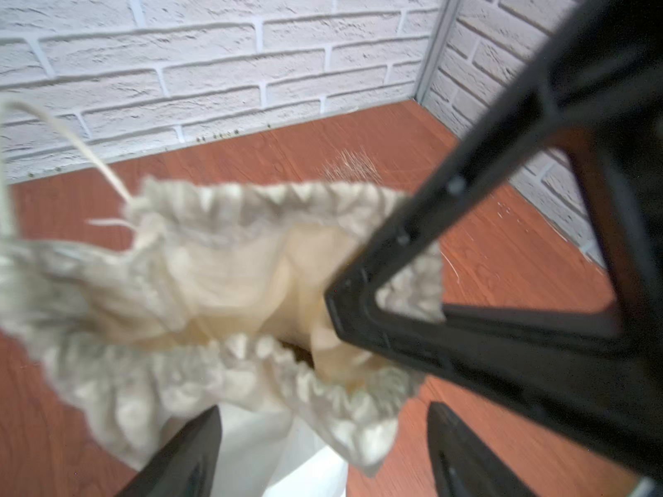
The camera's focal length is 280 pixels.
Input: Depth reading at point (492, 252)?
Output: 46.3 centimeters
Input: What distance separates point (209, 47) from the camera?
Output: 45.8 centimeters
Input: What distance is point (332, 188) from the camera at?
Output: 6.9 centimeters
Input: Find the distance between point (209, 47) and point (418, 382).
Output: 55.8 centimeters
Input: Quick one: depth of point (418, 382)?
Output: 7.5 centimeters
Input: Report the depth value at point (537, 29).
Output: 50.2 centimeters
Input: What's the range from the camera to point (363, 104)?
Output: 69.5 centimeters
